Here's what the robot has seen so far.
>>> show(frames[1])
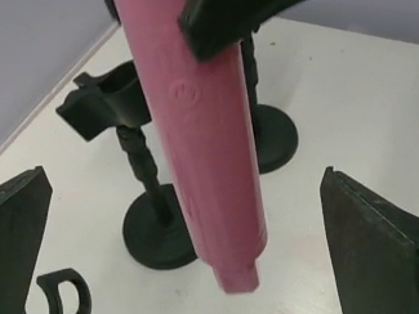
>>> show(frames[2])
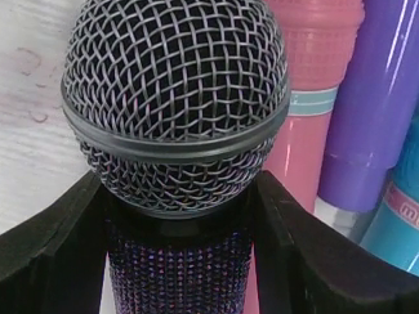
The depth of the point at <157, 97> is 10 centimetres.
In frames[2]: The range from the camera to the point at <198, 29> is 10 centimetres.
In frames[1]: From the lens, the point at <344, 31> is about 77 centimetres away.
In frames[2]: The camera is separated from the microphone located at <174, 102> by 10 centimetres.
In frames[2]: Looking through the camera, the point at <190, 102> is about 10 centimetres away.
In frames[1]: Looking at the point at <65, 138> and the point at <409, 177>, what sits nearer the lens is the point at <409, 177>.
